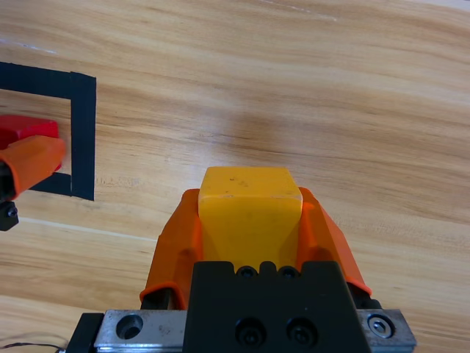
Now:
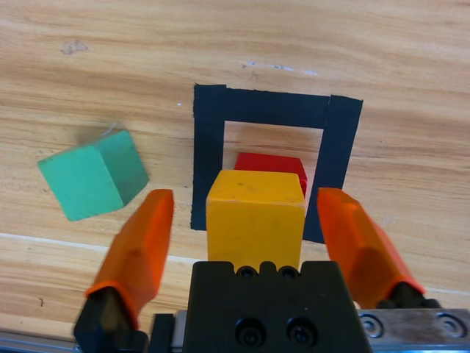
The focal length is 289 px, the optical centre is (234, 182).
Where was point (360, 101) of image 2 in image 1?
[94, 78]
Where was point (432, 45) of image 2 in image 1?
[137, 37]
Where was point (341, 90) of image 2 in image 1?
[78, 68]
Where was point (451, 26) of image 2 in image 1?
[147, 24]
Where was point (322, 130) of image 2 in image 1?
[69, 100]
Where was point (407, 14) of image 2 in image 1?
[114, 12]
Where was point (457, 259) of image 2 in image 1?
hidden
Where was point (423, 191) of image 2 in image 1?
[158, 156]
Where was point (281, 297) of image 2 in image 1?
on the gripper
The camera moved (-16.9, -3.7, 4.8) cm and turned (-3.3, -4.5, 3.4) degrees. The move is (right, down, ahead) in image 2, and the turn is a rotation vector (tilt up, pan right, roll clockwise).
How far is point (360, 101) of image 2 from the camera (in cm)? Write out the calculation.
Match in image 1: (94, 78)
Lens distortion: small
With the camera's turn undone = (94, 78) rotated by (3.3, 4.5, -3.4) degrees = (112, 71)
Shift in x = 112 - 360 = -248 px
Pixels from centre = 112 - 234 = -122 px
Depth = (focal length * move right - pixels from centre * move ahead) / shift = (289 * (-16.9) - (-122) * 4.8) / (-248) = (-4884.1 - (-585.6)) / (-248) = -4298.5 / (-248) = 17.3 cm
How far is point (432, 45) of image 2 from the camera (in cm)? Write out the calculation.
Match in image 1: (137, 37)
Lens distortion: small
With the camera's turn undone = (137, 37) rotated by (3.3, 4.5, -3.4) degrees = (150, 25)
Shift in x = 150 - 432 = -282 px
Pixels from centre = 150 - 234 = -84 px
Depth = (focal length * move right - pixels from centre * move ahead) / shift = (289 * (-16.9) - (-84) * 4.8) / (-282) = (-4884.1 - (-403.2)) / (-282) = -4480.9 / (-282) = 15.9 cm
